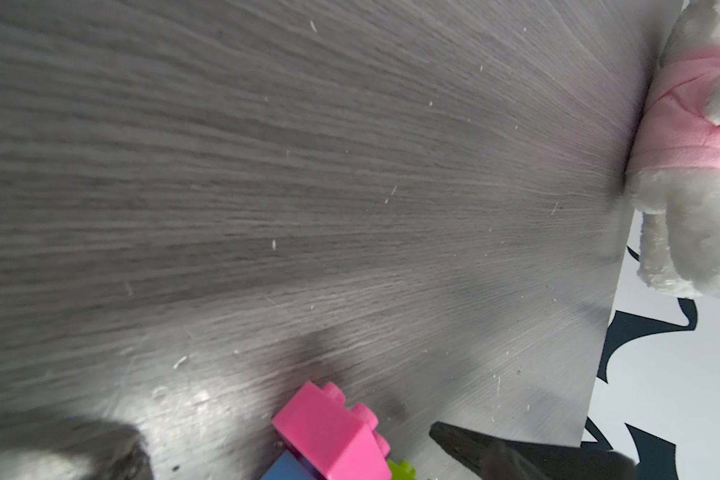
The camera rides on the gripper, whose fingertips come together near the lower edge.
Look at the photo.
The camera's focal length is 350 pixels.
- How far across, left or right, is the pink brick from the jaws (m)? Answer in a sentence.
- The side-to-side move that centers the gripper on the pink brick is 0.006 m to the right.
- How far ahead of your fingertips is the pink brick, counting only the way the gripper faces (m)? Answer in a sentence.
- Along where the gripper points, the separation between its tips and the pink brick is 0.016 m.
